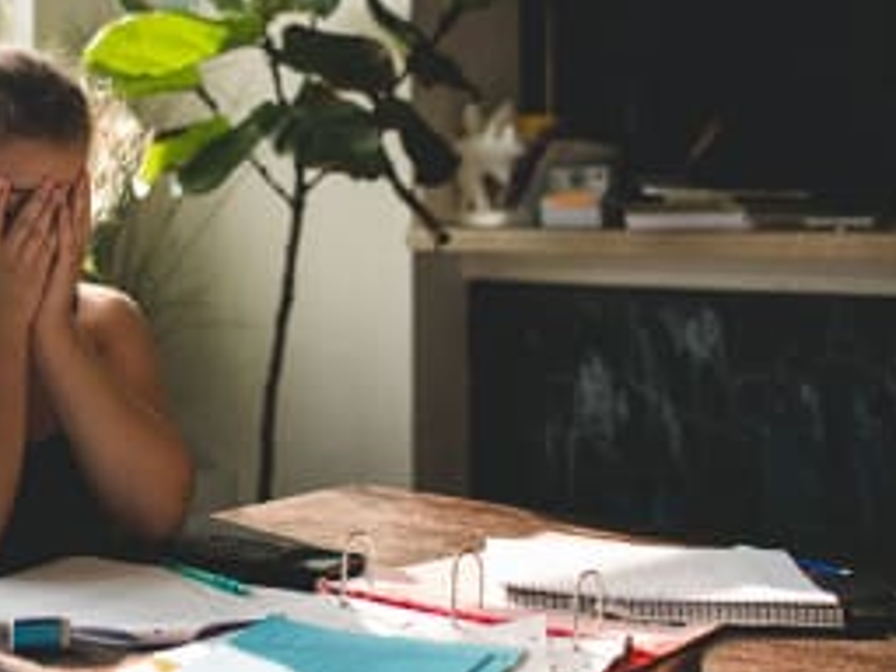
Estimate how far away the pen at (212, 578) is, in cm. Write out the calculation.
Edge pixels: (168, 564), (249, 591)
Physical size across the view ≈ 7.6 cm
Size in pixels = √((249 − 168)² + (591 − 564)²) = 85 px
Focal length ≈ 1490 px
Distance from the camera = focal length × physical size / size in pixels = 1490 × 7.6 / 85 = 133.2 cm
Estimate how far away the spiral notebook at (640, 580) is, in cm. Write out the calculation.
Edge pixels: (487, 573), (837, 596)
Physical size across the view ≈ 30.4 cm
Size in pixels = √((837 − 487)² + (596 − 573)²) = 351 px
Distance from the camera = focal length × physical size / size in pixels = 1490 × 30.4 / 351 = 129.0 cm
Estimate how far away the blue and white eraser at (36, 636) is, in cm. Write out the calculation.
Edge pixels: (8, 636), (71, 636)
Physical size across the view ≈ 4.7 cm
Size in pixels = 71 − 8 = 63 px
Distance from the camera = focal length × physical size / size in pixels = 1490 × 4.7 / 63 = 111.2 cm
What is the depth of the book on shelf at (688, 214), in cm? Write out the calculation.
Edge pixels: (624, 217), (750, 214)
Physical size across the view ≈ 24.0 cm
Size in pixels = √((750 − 624)² + (217 − 214)²) = 126 px
Distance from the camera = focal length × physical size / size in pixels = 1490 × 24.0 / 126 = 283.8 cm
